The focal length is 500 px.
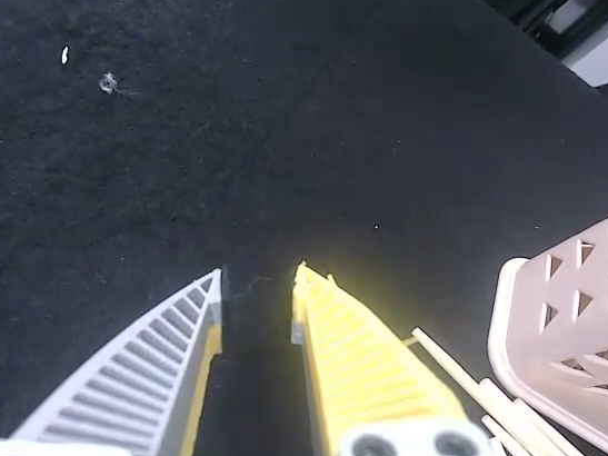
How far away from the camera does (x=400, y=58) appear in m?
0.288

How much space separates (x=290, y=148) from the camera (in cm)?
22.7

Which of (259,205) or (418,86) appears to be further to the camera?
(418,86)

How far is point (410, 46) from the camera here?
0.297 m

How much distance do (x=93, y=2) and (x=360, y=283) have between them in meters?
0.167

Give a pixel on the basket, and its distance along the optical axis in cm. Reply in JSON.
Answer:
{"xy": [577, 319], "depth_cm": 19.6}

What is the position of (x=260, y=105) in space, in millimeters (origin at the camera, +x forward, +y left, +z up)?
(230, 20, 57)

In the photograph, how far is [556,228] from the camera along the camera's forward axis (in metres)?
0.282

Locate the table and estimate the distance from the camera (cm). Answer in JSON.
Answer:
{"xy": [160, 119], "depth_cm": 20.5}

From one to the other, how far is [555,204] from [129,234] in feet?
0.760

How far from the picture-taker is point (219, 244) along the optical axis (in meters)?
0.193

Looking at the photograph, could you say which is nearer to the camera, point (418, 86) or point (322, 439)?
point (322, 439)

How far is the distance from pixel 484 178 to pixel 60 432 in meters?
0.241

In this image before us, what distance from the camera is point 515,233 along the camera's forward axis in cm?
26.6

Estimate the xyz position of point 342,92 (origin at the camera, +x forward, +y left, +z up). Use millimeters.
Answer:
(257, -20, 69)

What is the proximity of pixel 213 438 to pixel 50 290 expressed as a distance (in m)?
0.071

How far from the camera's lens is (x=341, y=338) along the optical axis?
0.369ft

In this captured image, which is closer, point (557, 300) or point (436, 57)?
point (557, 300)

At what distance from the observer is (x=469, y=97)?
30.0cm
